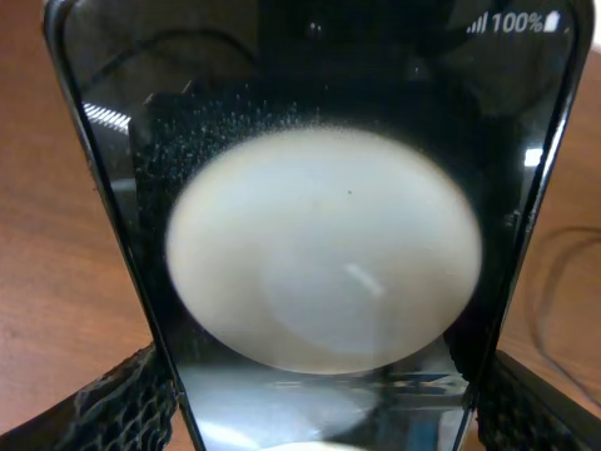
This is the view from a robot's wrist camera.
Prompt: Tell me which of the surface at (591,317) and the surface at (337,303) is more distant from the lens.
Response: surface at (591,317)

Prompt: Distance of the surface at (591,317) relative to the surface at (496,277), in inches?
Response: 21.1

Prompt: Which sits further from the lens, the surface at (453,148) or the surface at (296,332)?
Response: surface at (296,332)

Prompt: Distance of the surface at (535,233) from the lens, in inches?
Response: 18.5

